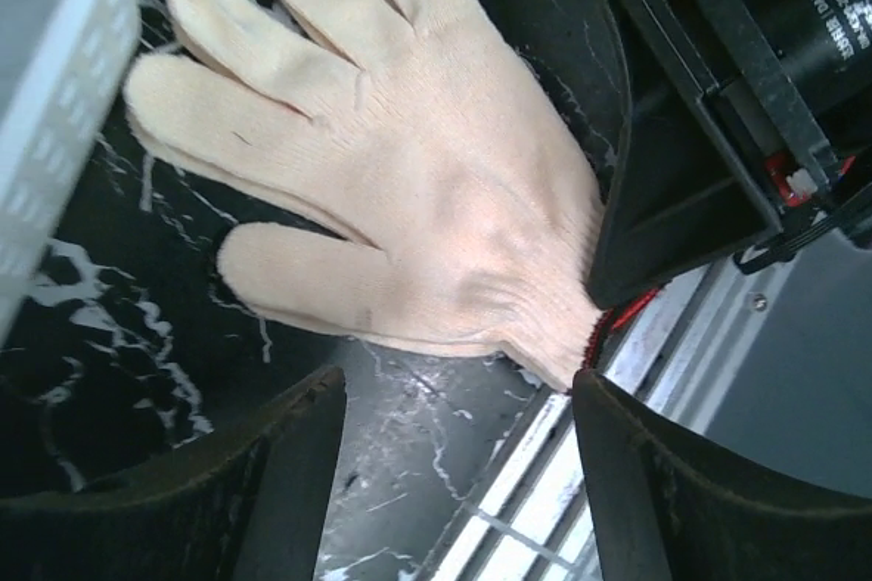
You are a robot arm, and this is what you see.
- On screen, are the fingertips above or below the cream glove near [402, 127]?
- In the image, the fingertips are below the cream glove near [402, 127].
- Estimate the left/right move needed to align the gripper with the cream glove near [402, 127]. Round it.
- About 2 cm left, I think.
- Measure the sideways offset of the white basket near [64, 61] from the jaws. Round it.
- Should be 8 cm left.
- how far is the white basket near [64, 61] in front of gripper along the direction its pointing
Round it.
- 3 cm from the fingertips.
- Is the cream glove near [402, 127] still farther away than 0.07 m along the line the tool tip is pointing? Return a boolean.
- true
